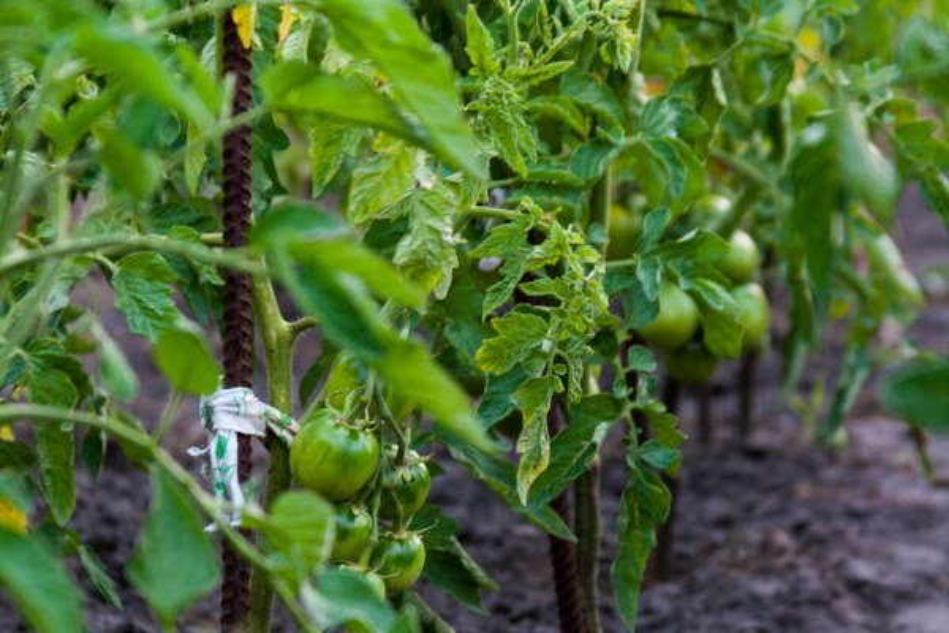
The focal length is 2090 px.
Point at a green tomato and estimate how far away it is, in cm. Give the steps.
Pixel: (332, 456)
Edge pixels: (299, 432), (367, 480)
Apparent size = sqrt((367 - 299)**2 + (480 - 432)**2) = 83 px
Actual size ~ 5.8 cm
Distance = focal length * actual size / apparent size = 2090 * 5.8 / 83 = 146.0 cm
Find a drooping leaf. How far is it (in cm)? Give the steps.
Pixel: (173, 553)
Edge pixels: (168, 475), (173, 625)
Apparent size = sqrt((173 - 168)**2 + (625 - 475)**2) = 150 px
Actual size ~ 8.4 cm
Distance = focal length * actual size / apparent size = 2090 * 8.4 / 150 = 117.0 cm
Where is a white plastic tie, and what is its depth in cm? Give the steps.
Pixel: (225, 437)
Edge pixels: (209, 529), (250, 390)
Apparent size = sqrt((250 - 209)**2 + (529 - 390)**2) = 145 px
Actual size ~ 10.5 cm
Distance = focal length * actual size / apparent size = 2090 * 10.5 / 145 = 151.3 cm
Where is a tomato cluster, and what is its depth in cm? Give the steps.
Pixel: (362, 489)
Edge pixels: (331, 371), (405, 589)
Apparent size = sqrt((405 - 331)**2 + (589 - 371)**2) = 230 px
Actual size ~ 16.5 cm
Distance = focal length * actual size / apparent size = 2090 * 16.5 / 230 = 149.9 cm
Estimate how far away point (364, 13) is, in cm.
117.1
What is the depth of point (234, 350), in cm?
158.5
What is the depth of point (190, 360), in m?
1.218
